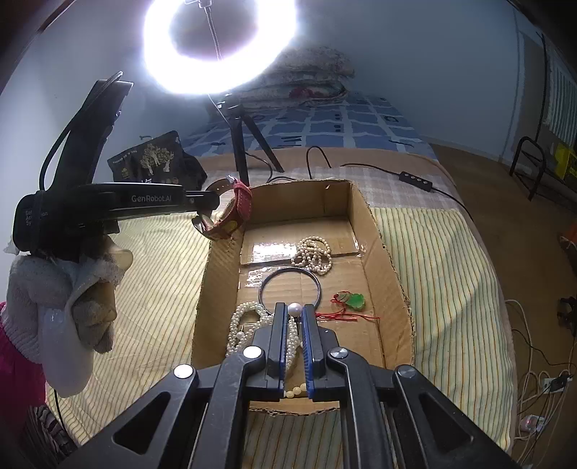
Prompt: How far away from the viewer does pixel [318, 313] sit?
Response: About 229 mm.

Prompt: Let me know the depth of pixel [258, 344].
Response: I'd estimate 81 mm.

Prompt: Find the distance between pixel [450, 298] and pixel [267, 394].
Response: ~252 mm

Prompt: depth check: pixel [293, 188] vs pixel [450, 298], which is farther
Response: Pixel [293, 188], by depth.

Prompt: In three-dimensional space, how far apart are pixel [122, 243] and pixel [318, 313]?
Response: They're about 413 mm apart.

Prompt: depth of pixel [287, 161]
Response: It's about 480 mm away.

